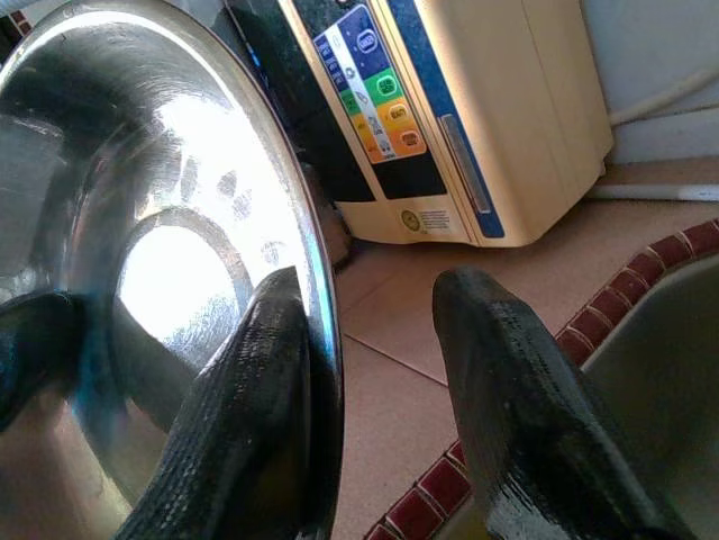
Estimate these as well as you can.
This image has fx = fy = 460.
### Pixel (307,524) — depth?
The range from the camera to pixel (307,524) is 0.071 m.

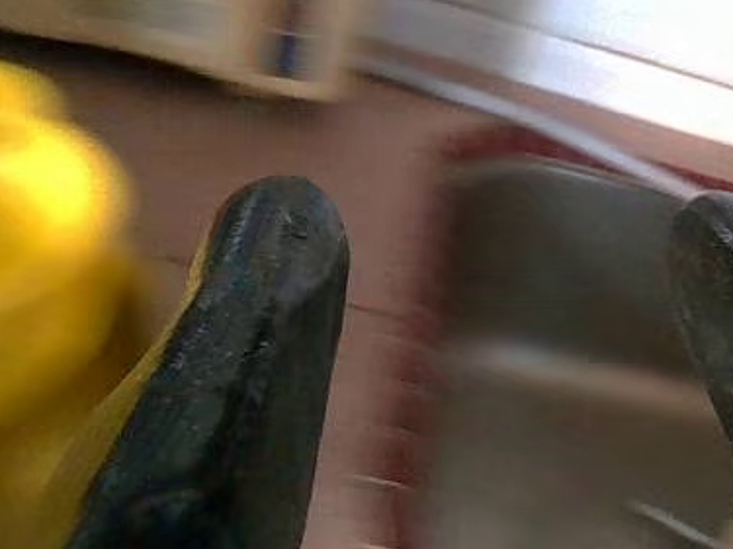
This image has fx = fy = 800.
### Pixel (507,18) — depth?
The range from the camera to pixel (507,18) is 0.470 m.

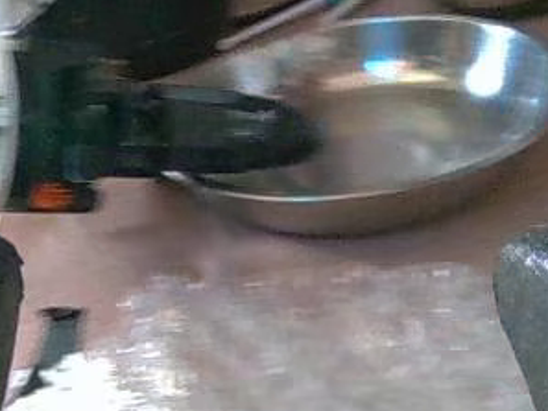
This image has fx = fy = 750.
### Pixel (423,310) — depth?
The range from the camera to pixel (423,310) is 0.176 m.

